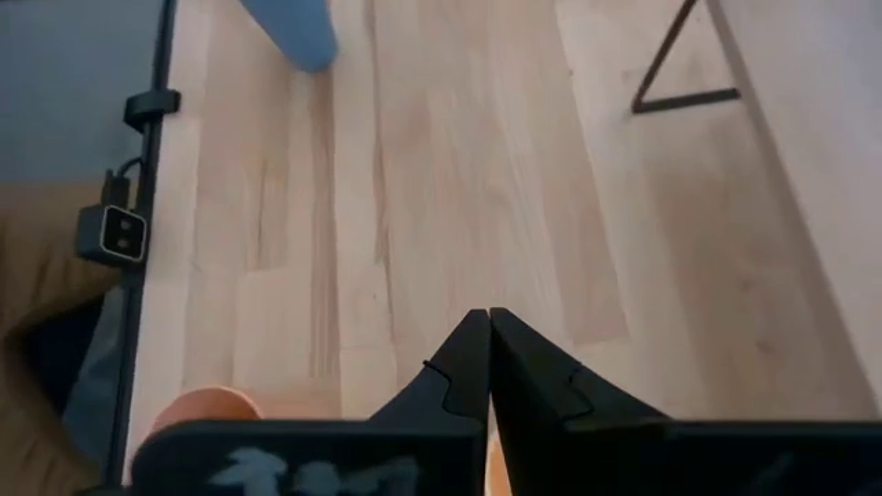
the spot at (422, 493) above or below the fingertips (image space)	below
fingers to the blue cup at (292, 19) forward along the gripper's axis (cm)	33.9
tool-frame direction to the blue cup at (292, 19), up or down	up
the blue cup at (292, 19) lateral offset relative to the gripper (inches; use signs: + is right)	-5.7
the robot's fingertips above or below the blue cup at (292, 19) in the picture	below
